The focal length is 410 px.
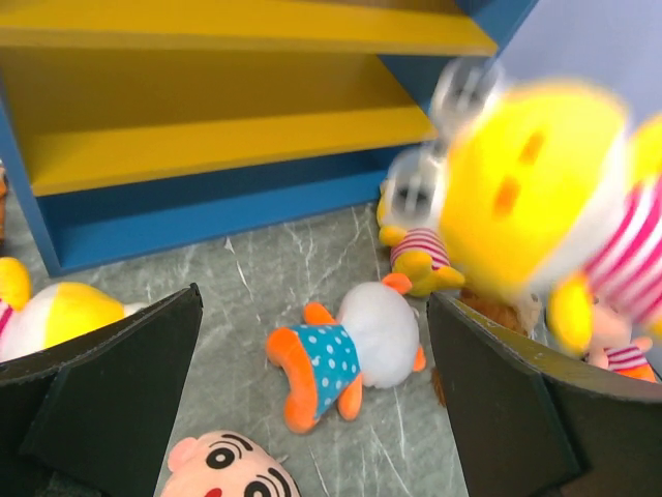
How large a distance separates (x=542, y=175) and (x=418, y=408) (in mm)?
370

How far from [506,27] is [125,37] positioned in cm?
41.3

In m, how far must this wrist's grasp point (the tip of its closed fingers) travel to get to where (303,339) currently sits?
0.264

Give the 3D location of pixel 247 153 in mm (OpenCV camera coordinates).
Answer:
(-86, -102, 425)

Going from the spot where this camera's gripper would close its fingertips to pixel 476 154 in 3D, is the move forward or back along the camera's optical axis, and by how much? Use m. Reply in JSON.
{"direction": "forward", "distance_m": 0.059}

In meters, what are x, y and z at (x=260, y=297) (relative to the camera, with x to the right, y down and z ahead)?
(-0.085, 0.057, 0.498)

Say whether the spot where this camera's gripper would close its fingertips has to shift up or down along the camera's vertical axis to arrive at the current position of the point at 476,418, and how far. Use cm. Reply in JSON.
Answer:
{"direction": "down", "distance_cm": 2.4}

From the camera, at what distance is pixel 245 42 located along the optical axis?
31.3 centimetres

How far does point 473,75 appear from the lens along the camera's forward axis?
223mm

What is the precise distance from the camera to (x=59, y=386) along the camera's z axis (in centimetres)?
7.3

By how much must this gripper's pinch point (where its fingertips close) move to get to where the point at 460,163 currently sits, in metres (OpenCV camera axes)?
(0.075, -0.064, 0.065)

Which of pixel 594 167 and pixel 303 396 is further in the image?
pixel 303 396

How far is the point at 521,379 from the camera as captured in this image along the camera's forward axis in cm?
7.6

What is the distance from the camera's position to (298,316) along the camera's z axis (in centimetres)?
50.1

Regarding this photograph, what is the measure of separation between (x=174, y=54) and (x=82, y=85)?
11.7 cm

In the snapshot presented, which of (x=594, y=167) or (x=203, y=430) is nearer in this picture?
(x=594, y=167)

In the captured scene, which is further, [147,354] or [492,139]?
[492,139]

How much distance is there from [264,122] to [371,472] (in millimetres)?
401

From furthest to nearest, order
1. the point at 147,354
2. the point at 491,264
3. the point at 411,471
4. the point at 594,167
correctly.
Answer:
1. the point at 411,471
2. the point at 491,264
3. the point at 594,167
4. the point at 147,354

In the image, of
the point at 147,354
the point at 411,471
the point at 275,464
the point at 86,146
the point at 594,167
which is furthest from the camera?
the point at 411,471

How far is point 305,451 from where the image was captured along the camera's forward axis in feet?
1.365

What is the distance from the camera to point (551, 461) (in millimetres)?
67

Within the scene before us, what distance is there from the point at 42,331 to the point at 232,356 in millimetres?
182

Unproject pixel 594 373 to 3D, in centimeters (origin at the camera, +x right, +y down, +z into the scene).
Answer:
(5.0, 2.3, 7.6)

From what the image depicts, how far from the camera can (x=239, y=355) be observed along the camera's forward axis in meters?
0.449

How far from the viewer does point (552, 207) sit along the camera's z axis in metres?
0.192

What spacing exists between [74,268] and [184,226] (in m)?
0.128
